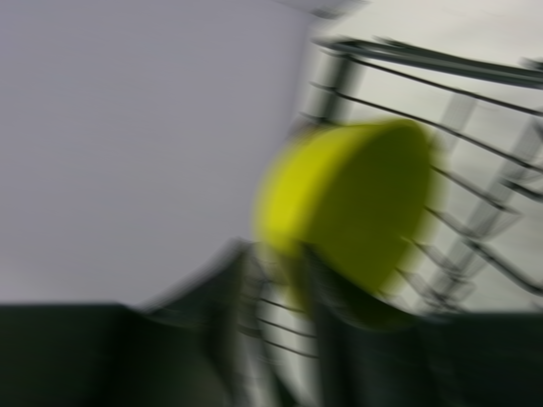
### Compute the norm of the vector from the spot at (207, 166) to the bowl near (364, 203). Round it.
About 41 centimetres

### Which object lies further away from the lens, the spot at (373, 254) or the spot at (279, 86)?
The spot at (279, 86)

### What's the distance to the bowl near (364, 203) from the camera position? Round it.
About 22 centimetres

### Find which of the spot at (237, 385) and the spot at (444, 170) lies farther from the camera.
The spot at (444, 170)

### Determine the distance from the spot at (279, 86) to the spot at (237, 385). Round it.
About 57 centimetres

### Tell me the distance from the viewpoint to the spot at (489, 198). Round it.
About 25 centimetres

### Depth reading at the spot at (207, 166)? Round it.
About 58 centimetres

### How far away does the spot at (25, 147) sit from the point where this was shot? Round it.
About 49 centimetres

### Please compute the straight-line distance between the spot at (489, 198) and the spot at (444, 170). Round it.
About 5 centimetres

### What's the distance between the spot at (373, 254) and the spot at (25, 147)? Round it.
About 53 centimetres

